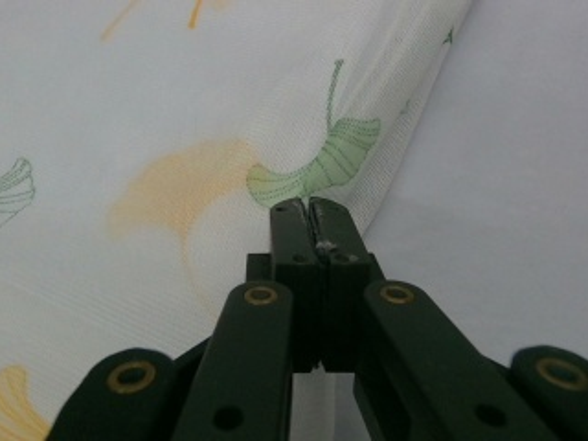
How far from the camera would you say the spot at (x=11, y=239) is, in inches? 6.5 inches.
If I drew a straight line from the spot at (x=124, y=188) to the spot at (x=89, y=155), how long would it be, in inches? 1.0 inches.
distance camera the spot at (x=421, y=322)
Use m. 0.067 meters.
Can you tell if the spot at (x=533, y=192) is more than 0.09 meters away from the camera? Yep.
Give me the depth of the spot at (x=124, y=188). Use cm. 16.5 centimeters.
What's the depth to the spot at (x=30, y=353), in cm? 14.5 centimeters.
